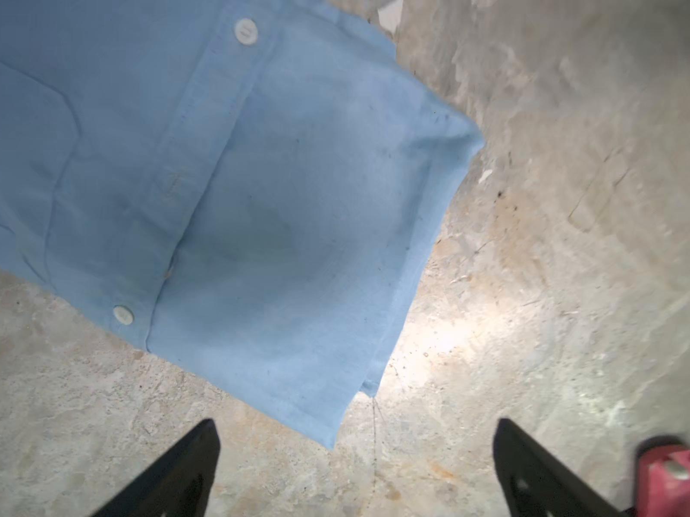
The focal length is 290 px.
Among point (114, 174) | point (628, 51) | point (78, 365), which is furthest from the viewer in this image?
point (78, 365)

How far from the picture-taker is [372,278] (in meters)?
0.18

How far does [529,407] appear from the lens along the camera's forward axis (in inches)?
8.55

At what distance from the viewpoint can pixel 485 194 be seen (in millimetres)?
198

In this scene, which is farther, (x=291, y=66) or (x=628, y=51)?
(x=628, y=51)

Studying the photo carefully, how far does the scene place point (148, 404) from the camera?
8.48 inches

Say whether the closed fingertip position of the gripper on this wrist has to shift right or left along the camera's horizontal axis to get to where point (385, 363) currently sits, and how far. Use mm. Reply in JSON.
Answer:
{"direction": "right", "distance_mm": 25}

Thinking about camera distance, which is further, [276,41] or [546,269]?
[546,269]

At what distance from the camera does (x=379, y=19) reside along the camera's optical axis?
185 millimetres

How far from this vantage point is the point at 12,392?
0.21m

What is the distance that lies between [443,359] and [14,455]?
32.5 centimetres

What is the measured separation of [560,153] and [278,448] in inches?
11.18

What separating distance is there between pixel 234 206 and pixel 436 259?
5.31 inches

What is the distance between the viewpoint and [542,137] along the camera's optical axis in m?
0.19

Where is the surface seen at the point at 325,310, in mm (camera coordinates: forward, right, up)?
(172, -11, -29)

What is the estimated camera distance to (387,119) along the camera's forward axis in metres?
0.17

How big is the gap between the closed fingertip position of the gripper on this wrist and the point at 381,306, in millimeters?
90

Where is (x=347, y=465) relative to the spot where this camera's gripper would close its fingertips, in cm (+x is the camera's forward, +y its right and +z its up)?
(13.0, 0.0, -9.8)

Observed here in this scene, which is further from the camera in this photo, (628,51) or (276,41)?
(628,51)

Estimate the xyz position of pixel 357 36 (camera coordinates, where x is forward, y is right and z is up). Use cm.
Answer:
(17.1, 0.7, 12.0)

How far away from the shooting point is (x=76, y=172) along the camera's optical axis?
153 mm

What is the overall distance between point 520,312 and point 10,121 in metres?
0.31

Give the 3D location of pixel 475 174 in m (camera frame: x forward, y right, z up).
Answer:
(0.196, 0.089, 0.054)

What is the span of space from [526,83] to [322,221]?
0.16 meters

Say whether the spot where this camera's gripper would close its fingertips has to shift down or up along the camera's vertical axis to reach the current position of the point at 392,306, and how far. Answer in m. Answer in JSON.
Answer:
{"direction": "up", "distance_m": 0.025}

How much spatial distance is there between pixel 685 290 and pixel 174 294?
1.150 ft

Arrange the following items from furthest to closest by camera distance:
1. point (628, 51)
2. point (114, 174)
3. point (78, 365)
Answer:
point (78, 365), point (628, 51), point (114, 174)
